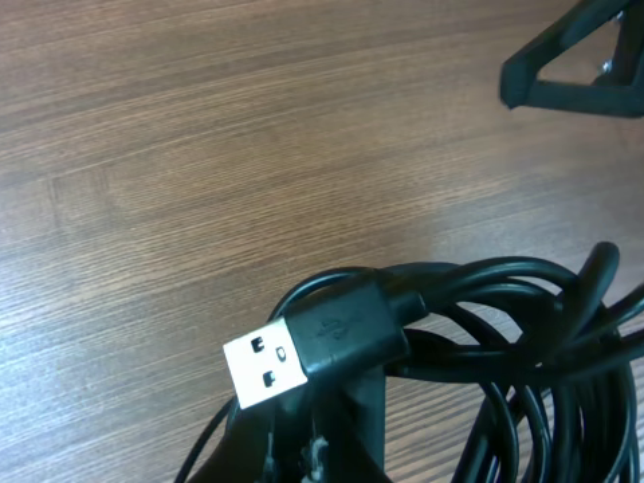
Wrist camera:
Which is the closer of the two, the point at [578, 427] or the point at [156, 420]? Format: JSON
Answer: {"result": "point at [578, 427]"}
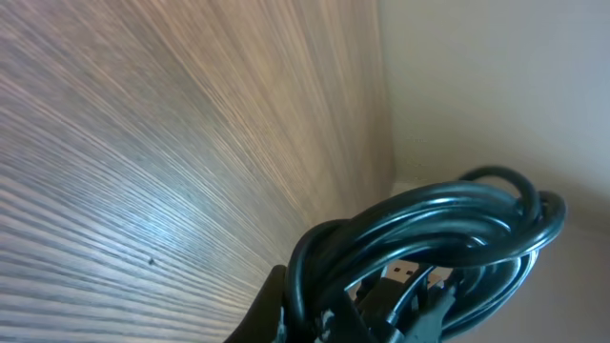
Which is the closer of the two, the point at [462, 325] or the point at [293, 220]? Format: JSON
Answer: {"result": "point at [462, 325]"}
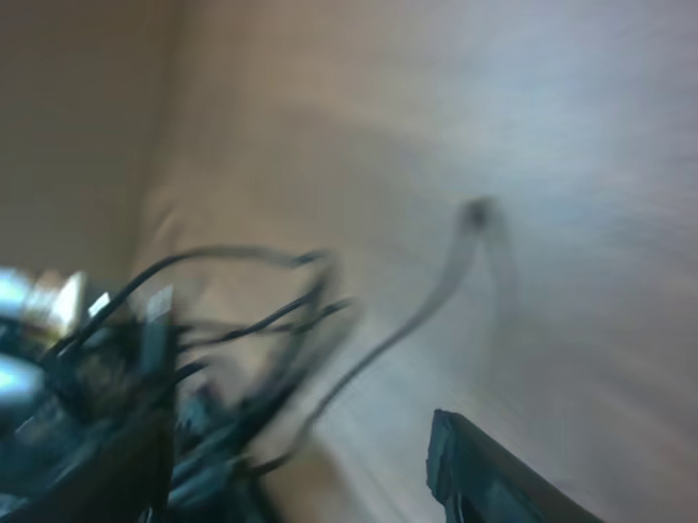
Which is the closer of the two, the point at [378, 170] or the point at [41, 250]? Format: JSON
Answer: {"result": "point at [378, 170]"}
